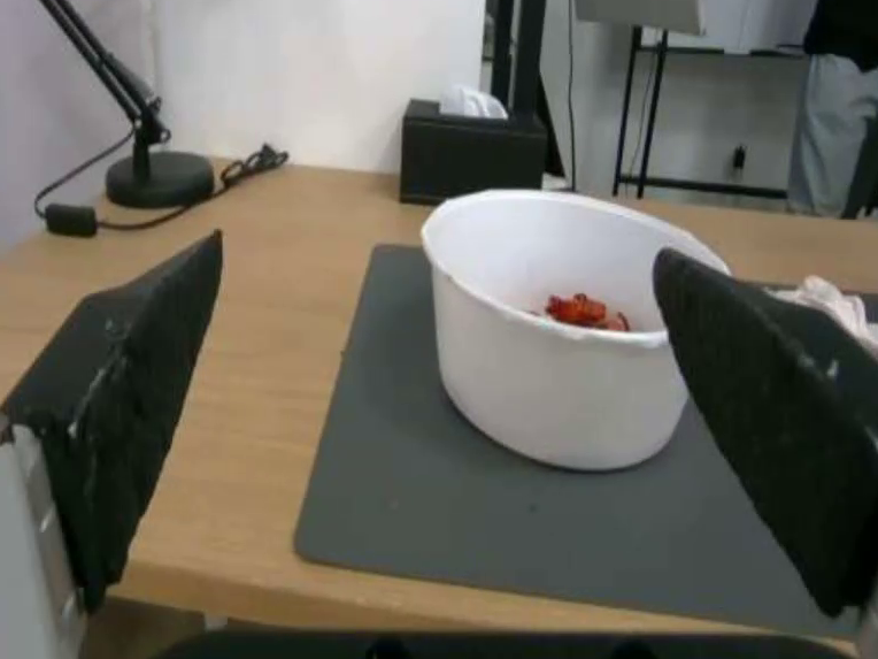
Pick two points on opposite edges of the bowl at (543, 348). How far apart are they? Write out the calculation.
True size ~ 22.2 cm
Endpoints: (512, 450), (590, 198)
Size in pixels = sqrt((590 - 512)**2 + (450 - 198)**2) = 264 px
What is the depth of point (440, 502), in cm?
35.9
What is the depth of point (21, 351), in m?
0.468
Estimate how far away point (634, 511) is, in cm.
35.7
